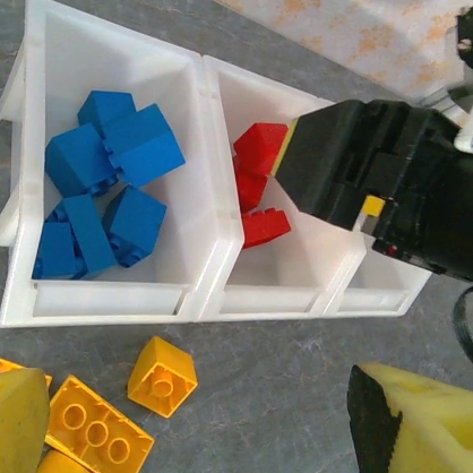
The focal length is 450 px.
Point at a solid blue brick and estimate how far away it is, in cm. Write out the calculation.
Location: (142, 144)
Edge pixels: (128, 115), (155, 178)
Size in the image = √((155 − 128)² + (178 − 115)²) = 69 px
True size ≈ 4.4 cm
Distance = focal length × true size / size in the image = 450 × 4.4 / 69 = 28.7 cm
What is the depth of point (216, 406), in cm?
31.3
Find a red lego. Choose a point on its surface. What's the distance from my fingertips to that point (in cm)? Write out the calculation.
Where the fingertips would meet: at (195, 388), depth ≈ 9.4 cm
Red lego: at (265, 225), depth ≈ 35.5 cm
Ahead = object depth − fingertip depth = 35.5 − 9.4 = 26.1 cm
Right of the fingertips ≈ 5.8 cm
Down from the fingertips ≈ -3.3 cm
Distance = √(ahead² + right² + down²) = √(26.1² + 5.8² + (-3.3)²) = 26.9 cm
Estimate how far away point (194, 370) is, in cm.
28.7
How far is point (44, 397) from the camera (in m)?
0.094
